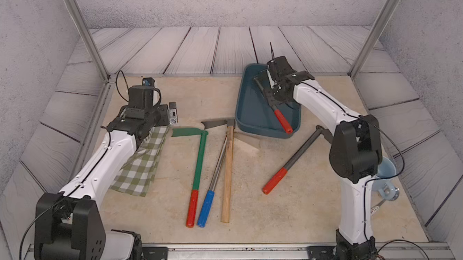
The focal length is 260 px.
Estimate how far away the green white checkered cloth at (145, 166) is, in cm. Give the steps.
Endpoints: (124, 193), (166, 138)
True size ≈ 23.6 cm
Size in pixels = √((166 - 124)² + (193 - 138)²) = 69 px
Distance from the camera = focal length × true size / size in pixels = 260 × 23.6 / 69 = 88.9 cm
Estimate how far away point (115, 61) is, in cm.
121.1
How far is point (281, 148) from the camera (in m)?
0.99
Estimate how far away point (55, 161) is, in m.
0.89
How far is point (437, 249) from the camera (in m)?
0.78
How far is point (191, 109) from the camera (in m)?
1.12
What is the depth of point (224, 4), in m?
1.00
